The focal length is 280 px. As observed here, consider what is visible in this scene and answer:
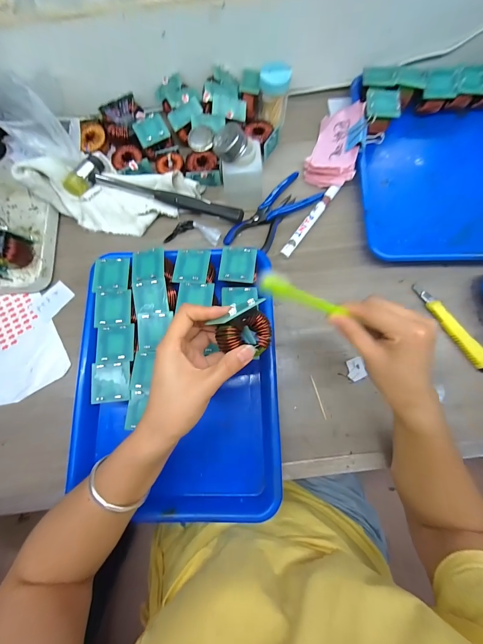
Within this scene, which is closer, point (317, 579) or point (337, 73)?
point (317, 579)

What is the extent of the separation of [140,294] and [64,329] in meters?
0.138

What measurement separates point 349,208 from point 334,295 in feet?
0.516

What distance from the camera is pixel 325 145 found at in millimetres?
441

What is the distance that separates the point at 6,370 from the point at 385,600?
49.1cm

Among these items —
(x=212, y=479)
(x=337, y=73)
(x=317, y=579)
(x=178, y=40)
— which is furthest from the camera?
(x=337, y=73)

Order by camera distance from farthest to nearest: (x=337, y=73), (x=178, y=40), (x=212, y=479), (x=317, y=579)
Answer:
(x=337, y=73)
(x=178, y=40)
(x=212, y=479)
(x=317, y=579)

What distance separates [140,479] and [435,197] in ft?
1.794

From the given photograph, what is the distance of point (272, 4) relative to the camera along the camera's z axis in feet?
1.258

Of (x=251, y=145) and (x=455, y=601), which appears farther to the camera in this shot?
(x=251, y=145)

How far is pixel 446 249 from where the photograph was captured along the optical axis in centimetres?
39.6

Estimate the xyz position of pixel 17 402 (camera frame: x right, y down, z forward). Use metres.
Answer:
(-0.300, 0.108, 0.371)

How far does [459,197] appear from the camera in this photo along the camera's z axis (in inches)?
16.89

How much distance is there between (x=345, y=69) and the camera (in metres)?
0.468

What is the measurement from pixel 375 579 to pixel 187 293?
0.334 meters

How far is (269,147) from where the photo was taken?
1.425 ft

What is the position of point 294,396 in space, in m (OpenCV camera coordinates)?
(0.070, 0.099, 0.366)

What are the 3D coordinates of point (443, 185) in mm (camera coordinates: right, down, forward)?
(320, -216, 439)

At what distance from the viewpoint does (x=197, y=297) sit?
1.137 ft

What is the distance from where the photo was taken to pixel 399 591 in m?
0.225

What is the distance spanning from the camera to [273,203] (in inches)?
16.52

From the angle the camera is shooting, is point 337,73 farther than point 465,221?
Yes

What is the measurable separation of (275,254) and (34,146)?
0.372 meters
